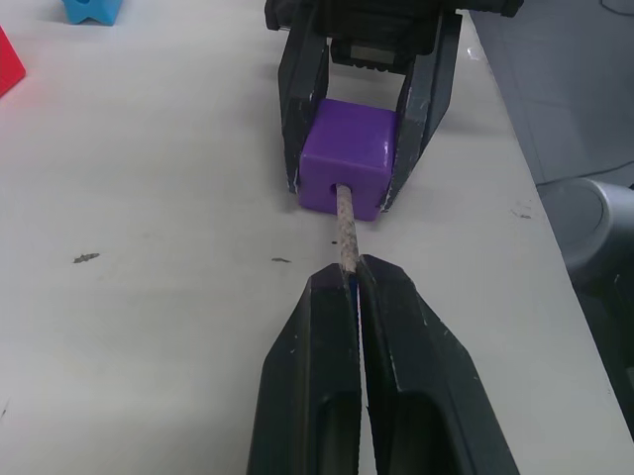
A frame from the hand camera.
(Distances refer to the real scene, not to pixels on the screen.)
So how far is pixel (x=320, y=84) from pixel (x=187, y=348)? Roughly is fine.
4 inches
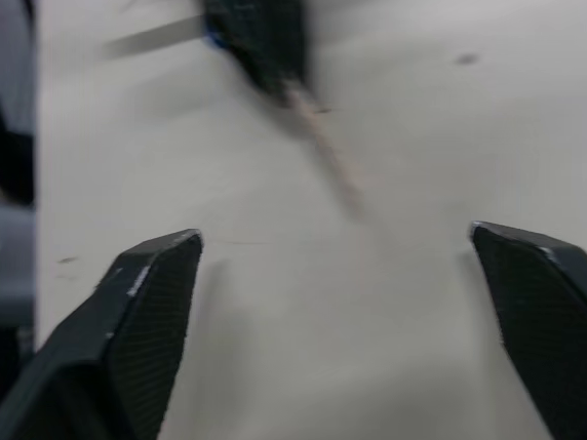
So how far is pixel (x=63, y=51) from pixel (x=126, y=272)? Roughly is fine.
6 inches
